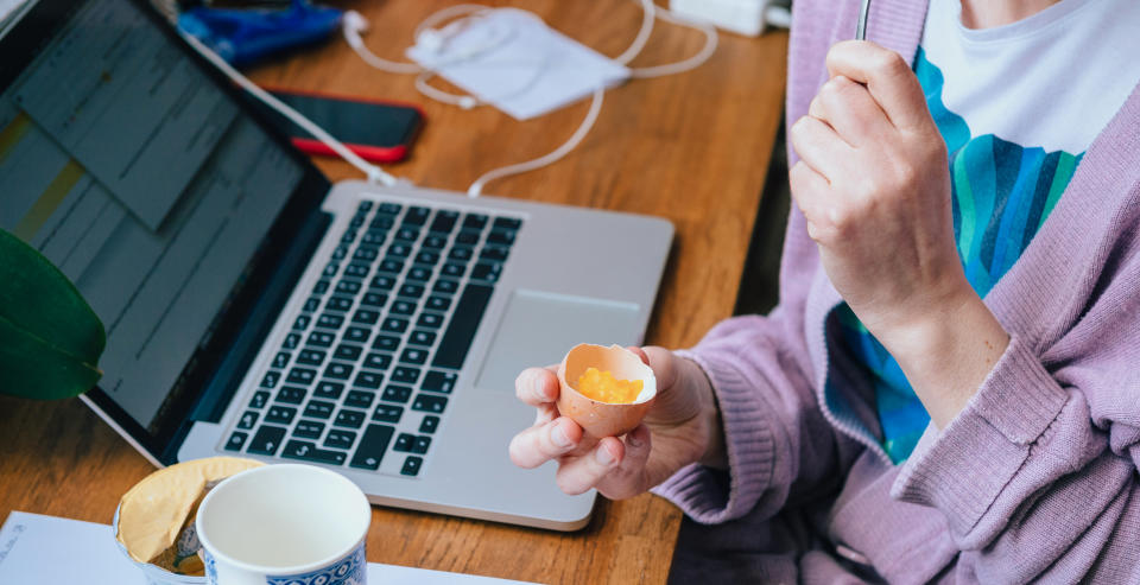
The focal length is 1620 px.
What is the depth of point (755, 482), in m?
1.09
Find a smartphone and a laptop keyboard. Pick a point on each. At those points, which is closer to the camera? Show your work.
Smartphone: pixel (352, 124), depth: about 134.0 cm
Laptop keyboard: pixel (379, 341), depth: about 110.8 cm
Comparison: 110.8 < 134.0
Answer: laptop keyboard
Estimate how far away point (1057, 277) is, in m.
0.99
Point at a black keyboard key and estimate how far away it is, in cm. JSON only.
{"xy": [462, 326], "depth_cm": 112.6}
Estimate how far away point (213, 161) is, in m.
1.16
